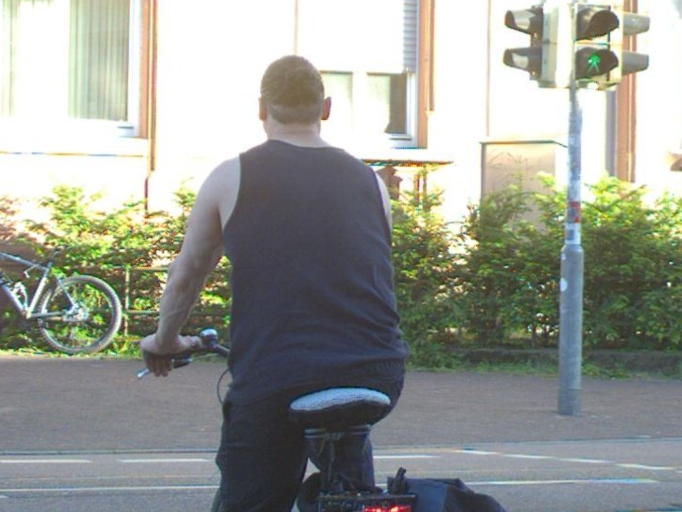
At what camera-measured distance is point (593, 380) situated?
2241cm

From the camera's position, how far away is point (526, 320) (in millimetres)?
25633

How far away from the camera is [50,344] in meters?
26.2

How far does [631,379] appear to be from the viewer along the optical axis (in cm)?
2517

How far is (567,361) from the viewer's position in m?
25.5

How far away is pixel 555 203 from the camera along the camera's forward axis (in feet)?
85.1

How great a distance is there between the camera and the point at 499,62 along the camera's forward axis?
28963mm

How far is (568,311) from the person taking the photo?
25441mm

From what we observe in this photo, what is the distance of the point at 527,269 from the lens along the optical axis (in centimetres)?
2556
